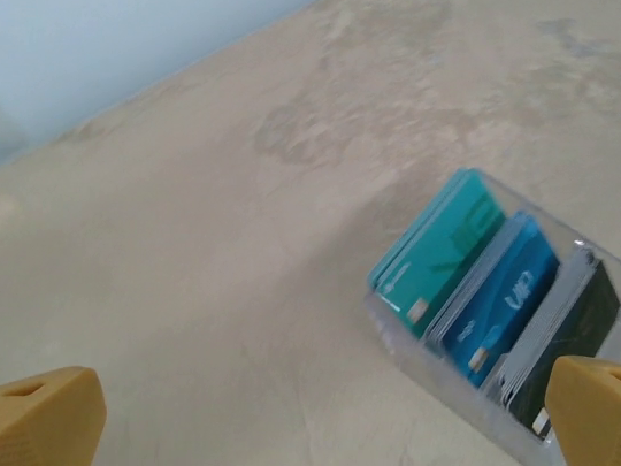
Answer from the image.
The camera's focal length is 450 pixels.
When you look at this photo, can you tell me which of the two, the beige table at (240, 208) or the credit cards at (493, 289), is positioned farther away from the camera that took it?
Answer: beige table
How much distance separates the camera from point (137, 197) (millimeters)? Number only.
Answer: 370
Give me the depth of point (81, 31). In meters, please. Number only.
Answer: 0.425
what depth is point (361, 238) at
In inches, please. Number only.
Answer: 12.3
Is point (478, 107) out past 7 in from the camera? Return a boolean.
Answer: True
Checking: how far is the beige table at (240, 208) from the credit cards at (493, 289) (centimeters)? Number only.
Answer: 19.5
